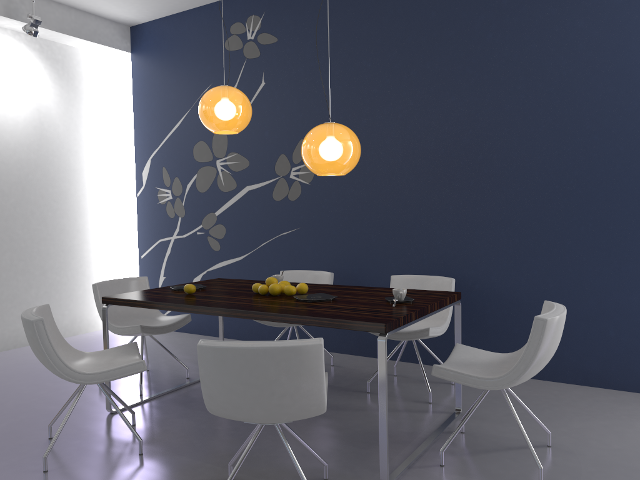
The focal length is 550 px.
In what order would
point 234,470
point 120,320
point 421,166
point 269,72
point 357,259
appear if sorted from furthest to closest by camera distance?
point 269,72, point 357,259, point 421,166, point 120,320, point 234,470

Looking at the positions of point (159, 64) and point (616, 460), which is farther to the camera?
point (159, 64)

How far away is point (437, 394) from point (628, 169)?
205 centimetres

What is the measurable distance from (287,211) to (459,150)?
5.77 feet

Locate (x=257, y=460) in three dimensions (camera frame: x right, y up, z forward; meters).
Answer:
(-0.33, -1.17, 2.93)

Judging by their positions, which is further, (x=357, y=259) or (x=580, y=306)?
(x=357, y=259)

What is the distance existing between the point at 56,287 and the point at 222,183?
2.14 m

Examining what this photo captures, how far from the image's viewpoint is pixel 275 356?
2117 millimetres

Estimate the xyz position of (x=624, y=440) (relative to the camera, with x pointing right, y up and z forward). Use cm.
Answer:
(170, -112, 309)

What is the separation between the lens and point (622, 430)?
3.22 meters

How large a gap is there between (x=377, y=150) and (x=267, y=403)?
3.08 meters

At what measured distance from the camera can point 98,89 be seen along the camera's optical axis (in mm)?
6398

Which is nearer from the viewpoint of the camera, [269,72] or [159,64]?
[269,72]

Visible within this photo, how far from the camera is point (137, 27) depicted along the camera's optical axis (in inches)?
249

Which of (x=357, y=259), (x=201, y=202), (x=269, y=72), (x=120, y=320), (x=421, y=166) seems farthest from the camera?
(x=201, y=202)

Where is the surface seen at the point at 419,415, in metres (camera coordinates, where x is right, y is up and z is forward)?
(0.63, -1.12, 3.53)

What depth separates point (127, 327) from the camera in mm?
4073

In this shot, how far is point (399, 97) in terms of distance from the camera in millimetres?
4691

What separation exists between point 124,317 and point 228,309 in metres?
1.70

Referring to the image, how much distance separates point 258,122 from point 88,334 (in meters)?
3.08

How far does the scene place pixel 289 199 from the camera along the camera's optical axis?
5.35 m

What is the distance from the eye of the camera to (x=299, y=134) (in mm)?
5243

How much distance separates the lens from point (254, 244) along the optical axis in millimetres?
5605
